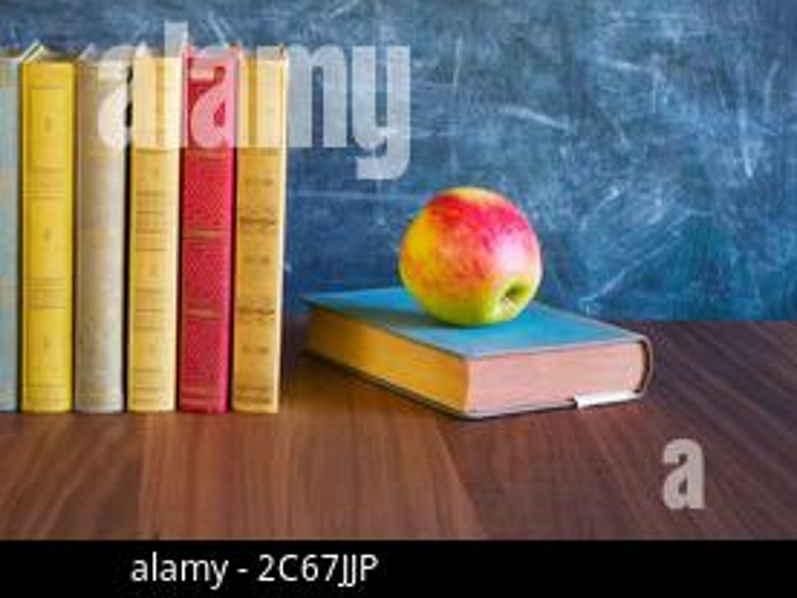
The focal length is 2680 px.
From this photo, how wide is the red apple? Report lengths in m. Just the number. 0.07
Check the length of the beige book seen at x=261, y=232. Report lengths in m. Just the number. 0.19
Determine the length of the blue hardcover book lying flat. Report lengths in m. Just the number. 0.18
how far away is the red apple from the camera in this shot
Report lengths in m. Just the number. 1.40
